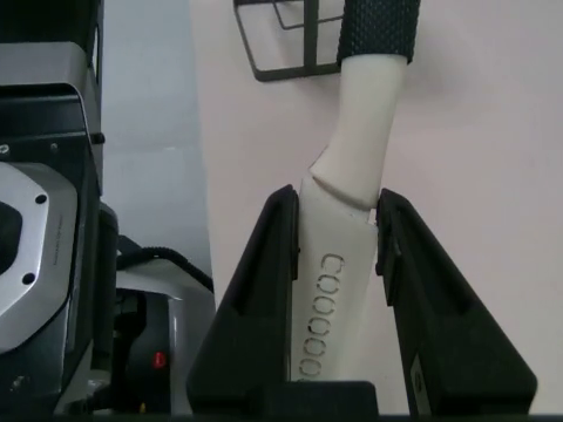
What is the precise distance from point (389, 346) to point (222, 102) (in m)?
0.220

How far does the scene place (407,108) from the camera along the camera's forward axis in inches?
11.53

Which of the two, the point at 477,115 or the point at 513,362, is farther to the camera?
the point at 477,115

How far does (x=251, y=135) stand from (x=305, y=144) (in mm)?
42

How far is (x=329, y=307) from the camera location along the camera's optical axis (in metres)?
0.126

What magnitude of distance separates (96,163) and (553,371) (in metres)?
0.372

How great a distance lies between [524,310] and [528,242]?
0.046 meters

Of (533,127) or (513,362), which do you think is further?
(533,127)

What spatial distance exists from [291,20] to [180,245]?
816 mm

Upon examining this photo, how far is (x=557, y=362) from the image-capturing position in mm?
208

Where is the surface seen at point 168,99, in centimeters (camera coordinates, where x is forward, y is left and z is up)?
(133.3, 38.2, 38.1)

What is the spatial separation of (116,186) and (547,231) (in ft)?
3.863

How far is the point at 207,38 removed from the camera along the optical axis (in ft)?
1.181

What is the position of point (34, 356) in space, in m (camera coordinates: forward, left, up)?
(0.259, 0.159, -0.094)

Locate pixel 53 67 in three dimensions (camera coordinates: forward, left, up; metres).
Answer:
(0.337, 0.192, 0.122)

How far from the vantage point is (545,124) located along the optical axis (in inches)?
11.09

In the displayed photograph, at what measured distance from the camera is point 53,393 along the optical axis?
0.823 feet

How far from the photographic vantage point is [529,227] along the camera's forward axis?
0.245m

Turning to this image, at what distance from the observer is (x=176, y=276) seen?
0.884 meters

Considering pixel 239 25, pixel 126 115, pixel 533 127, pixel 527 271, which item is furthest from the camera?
pixel 126 115

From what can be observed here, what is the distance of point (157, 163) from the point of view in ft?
4.003

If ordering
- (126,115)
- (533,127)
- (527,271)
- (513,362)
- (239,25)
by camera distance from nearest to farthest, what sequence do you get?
(513,362) < (527,271) < (533,127) < (239,25) < (126,115)

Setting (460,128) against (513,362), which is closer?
(513,362)
